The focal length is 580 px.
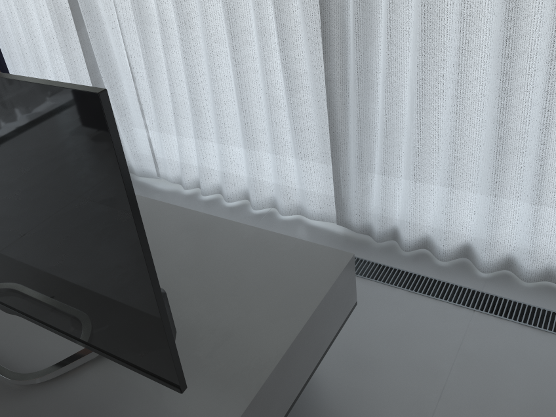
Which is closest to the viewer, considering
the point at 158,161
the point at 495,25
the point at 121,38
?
the point at 495,25

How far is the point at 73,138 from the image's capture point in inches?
39.1

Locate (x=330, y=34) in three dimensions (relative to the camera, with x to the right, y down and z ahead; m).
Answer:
(0.20, -0.65, 2.12)

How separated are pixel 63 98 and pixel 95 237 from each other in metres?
0.30

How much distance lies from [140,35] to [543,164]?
5.84ft

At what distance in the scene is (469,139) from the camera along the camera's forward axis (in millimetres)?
2093

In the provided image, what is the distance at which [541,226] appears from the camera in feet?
6.93

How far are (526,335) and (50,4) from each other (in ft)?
8.51

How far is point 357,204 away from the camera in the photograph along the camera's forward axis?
2485 mm

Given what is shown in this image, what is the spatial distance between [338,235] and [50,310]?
4.85 ft

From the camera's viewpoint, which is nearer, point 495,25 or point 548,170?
point 495,25

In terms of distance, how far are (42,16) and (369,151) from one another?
1886 millimetres

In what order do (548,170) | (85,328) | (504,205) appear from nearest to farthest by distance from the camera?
(85,328) < (548,170) < (504,205)

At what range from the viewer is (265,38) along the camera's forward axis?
2310 millimetres

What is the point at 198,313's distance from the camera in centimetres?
160

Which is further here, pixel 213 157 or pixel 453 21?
pixel 213 157

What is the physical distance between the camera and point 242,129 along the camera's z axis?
8.55ft

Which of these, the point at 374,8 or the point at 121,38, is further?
the point at 121,38

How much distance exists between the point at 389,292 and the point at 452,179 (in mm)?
505

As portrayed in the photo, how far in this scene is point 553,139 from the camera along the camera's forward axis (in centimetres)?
192

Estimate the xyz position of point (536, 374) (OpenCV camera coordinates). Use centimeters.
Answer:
(83, 53, 194)

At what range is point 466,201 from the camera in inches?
88.5

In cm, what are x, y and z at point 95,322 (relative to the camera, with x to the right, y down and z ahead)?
(-41, 25, 133)
